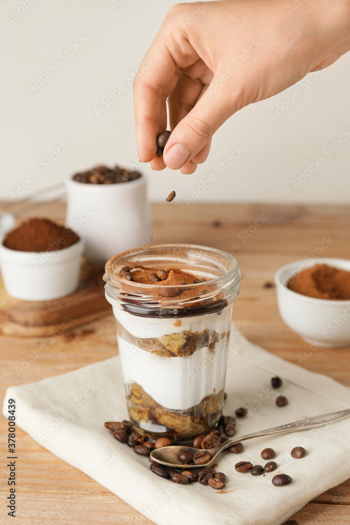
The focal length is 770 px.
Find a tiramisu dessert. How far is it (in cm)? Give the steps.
Position in the image: (173, 334)
Opposite edges: (169, 244), (175, 440)
Span in pixels = √((175 − 169)² + (440 − 244)²) = 196 px
Actual span ≈ 12.0 cm
Depth = focal length × actual span ÷ span in pixels = 770 × 12.0 ÷ 196 = 47.1 cm
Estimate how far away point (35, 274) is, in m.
0.66
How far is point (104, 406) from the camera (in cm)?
52.6
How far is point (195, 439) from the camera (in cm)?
47.8
